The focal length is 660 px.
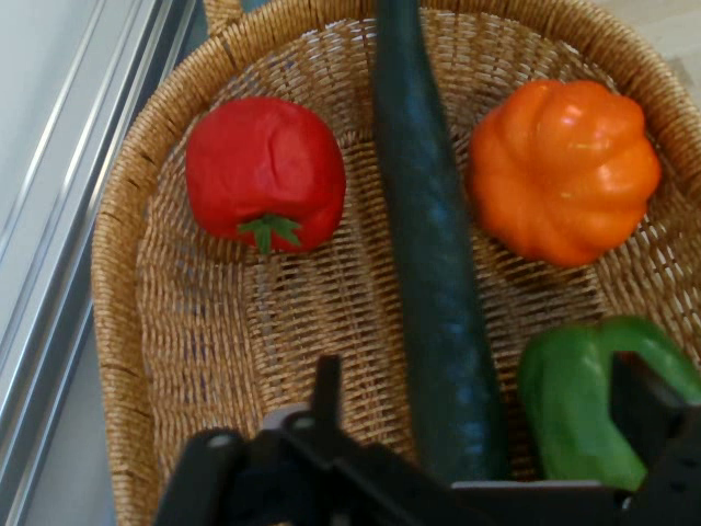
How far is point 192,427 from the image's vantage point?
0.980ft

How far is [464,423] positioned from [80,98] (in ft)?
1.12

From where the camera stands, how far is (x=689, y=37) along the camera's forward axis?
36.6cm

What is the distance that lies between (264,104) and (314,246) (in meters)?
0.07

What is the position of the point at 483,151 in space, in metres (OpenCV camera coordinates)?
(0.058, -0.048, 0.289)

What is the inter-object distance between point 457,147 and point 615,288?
0.11m

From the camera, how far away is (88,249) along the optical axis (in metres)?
0.41

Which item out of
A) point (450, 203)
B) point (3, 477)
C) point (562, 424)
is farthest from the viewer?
point (3, 477)

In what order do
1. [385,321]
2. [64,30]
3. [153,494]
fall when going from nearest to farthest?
1. [153,494]
2. [385,321]
3. [64,30]

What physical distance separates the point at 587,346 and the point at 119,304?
0.19 m

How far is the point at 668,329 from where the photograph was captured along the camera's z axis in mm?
296

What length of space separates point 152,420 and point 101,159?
21.0 centimetres

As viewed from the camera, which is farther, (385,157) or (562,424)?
(385,157)

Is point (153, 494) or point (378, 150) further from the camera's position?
point (378, 150)

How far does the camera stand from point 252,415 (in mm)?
319

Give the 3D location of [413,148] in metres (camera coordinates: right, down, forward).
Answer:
(0.027, -0.050, 0.291)

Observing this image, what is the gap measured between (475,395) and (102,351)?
152 mm

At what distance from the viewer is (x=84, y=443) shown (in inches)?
16.84

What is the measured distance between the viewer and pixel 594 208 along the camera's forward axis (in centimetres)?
27.1

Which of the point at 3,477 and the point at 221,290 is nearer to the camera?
the point at 221,290

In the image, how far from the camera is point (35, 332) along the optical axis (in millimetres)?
394

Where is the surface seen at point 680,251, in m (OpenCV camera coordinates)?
(0.140, -0.005, 0.285)

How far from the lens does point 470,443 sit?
10.07 inches
